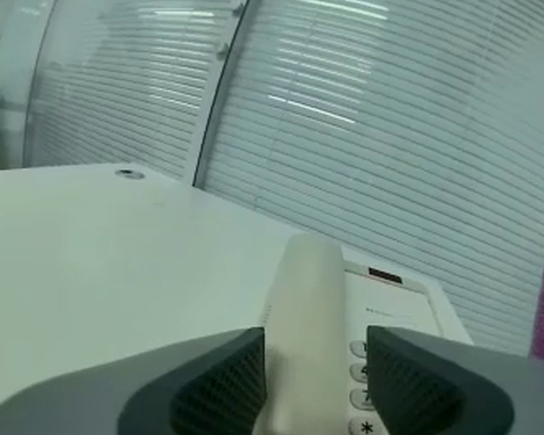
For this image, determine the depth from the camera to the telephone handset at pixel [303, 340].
Around 13 cm.
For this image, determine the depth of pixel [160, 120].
Around 61 cm.
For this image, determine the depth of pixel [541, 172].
Around 33 cm.
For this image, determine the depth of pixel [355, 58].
Around 43 cm.
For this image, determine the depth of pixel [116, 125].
Around 67 cm.
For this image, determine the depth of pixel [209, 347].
Around 9 cm.
